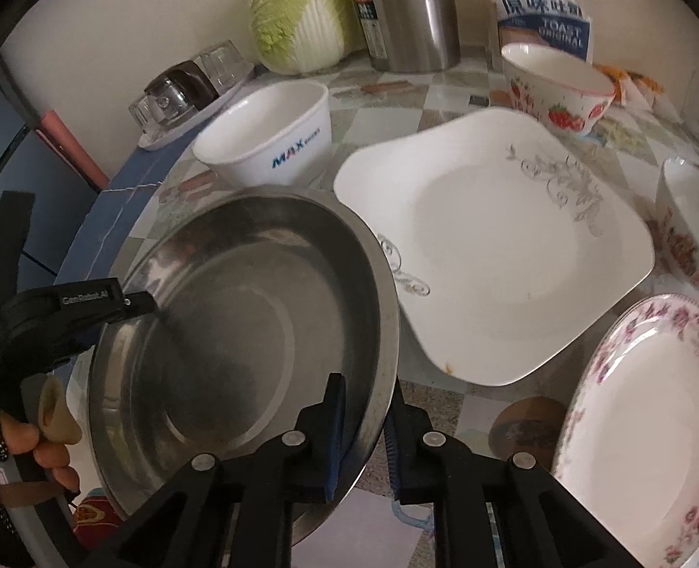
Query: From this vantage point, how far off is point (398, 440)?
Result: 3.0 in
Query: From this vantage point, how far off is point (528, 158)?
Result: 6.8 in
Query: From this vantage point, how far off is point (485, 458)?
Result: 2.6 in
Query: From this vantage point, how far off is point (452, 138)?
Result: 7.4 in
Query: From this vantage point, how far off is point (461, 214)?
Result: 6.9 in
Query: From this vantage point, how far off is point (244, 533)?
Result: 1.6 in
